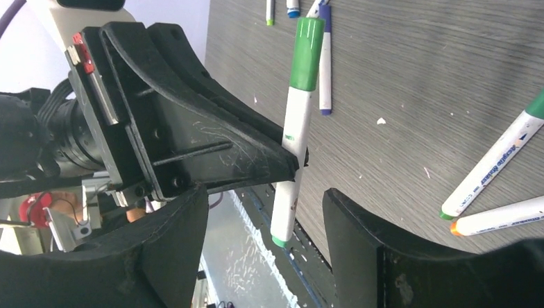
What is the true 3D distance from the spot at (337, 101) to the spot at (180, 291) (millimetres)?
280 mm.
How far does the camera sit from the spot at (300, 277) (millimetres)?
426 mm.
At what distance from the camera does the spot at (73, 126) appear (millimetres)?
186 mm.
